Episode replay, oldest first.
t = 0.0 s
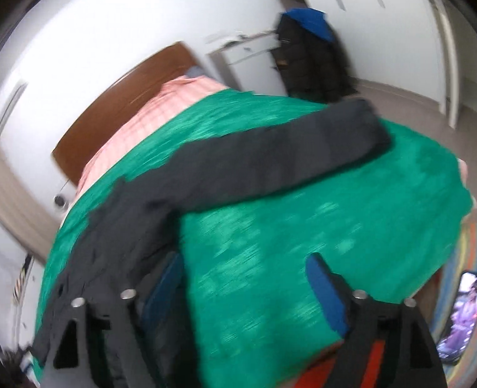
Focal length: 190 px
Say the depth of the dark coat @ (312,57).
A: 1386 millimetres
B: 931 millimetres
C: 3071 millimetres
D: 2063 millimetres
A: 1386 millimetres
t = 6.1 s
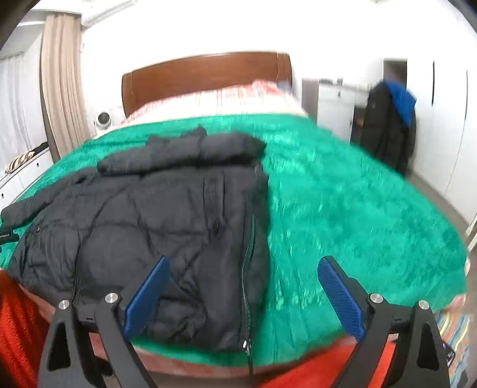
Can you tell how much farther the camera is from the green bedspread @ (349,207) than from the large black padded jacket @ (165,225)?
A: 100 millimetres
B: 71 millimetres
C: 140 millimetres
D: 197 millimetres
A: 100 millimetres
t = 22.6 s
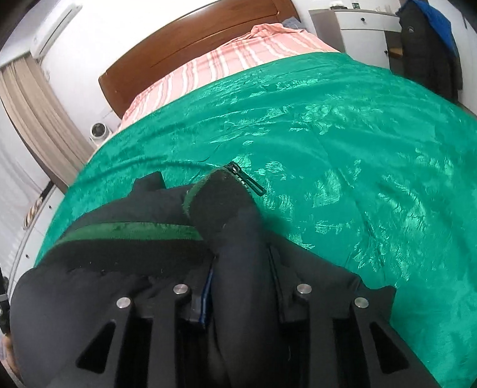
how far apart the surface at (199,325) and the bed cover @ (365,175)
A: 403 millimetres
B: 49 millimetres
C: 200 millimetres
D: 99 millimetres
C: 200 millimetres
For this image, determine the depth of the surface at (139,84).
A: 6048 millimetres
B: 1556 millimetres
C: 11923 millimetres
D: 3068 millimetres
B: 1556 millimetres
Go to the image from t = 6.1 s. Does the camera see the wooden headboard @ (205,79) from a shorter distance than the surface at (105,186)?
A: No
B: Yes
A: No
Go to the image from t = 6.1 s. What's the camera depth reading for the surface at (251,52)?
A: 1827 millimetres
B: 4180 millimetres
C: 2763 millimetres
A: 1827 millimetres
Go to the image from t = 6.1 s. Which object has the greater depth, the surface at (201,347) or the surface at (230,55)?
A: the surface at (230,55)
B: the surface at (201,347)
A: the surface at (230,55)
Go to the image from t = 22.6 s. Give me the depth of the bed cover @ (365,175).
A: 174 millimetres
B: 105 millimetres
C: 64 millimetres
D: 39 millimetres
A: 174 millimetres
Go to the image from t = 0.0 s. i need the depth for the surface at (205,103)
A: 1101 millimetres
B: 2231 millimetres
A: 1101 millimetres
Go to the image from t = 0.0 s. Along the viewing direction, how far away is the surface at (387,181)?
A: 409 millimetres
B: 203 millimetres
B: 203 millimetres
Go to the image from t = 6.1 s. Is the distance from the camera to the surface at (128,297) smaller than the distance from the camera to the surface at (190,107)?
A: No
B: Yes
B: Yes
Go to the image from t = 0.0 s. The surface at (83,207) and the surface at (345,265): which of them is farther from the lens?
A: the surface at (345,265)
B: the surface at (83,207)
B: the surface at (83,207)
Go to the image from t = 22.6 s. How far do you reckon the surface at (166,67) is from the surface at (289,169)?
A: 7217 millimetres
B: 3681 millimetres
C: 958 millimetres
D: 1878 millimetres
D: 1878 millimetres
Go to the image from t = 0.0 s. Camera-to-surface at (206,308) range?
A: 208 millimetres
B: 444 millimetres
A: 208 millimetres
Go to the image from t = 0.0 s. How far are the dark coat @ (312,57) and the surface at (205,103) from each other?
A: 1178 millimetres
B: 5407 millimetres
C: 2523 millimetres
A: 1178 millimetres
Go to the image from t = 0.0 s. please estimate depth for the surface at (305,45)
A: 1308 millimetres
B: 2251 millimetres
A: 1308 millimetres
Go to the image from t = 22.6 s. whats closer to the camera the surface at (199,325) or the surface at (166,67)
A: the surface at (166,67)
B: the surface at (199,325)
B: the surface at (199,325)
